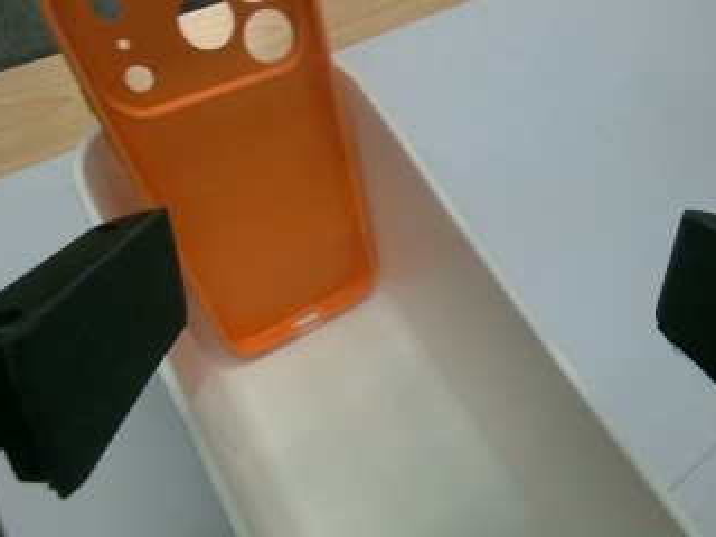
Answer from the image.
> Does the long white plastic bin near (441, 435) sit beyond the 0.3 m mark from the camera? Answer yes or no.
no
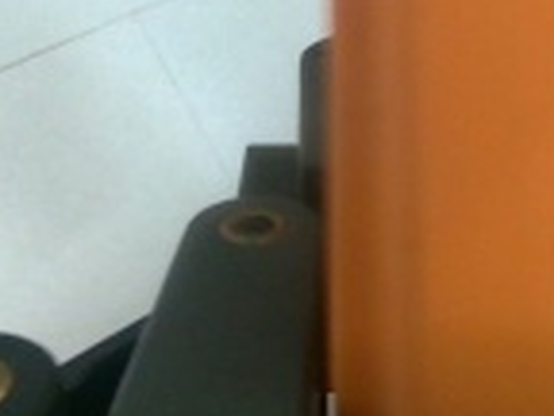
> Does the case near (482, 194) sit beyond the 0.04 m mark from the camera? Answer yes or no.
yes
